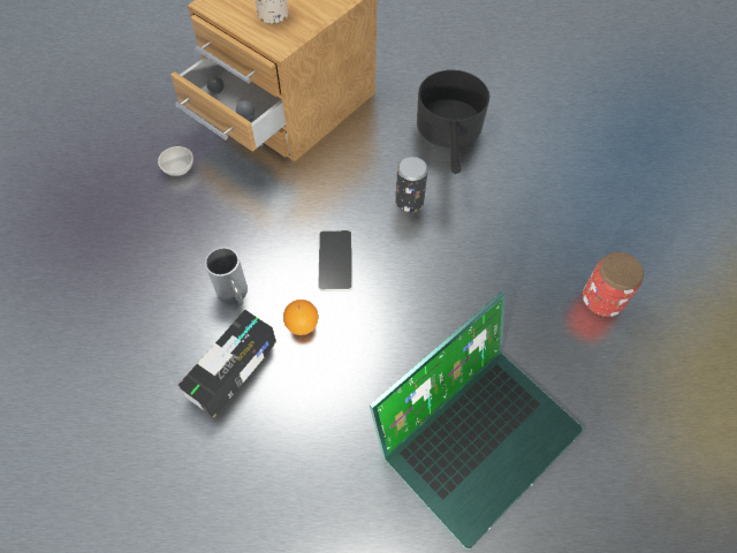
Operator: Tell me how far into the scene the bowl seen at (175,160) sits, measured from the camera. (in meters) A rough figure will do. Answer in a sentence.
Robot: I'd estimate 1.6m.
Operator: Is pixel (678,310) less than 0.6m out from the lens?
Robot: nope
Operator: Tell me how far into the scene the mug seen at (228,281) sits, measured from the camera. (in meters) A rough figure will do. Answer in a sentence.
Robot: It's 1.3m away.
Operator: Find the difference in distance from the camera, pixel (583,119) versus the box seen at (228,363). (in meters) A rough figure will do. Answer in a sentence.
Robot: Pixel (583,119) is farther by 0.4m.
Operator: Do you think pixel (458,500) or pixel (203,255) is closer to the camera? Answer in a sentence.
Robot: It's pixel (458,500).
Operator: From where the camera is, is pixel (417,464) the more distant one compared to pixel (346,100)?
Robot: nope
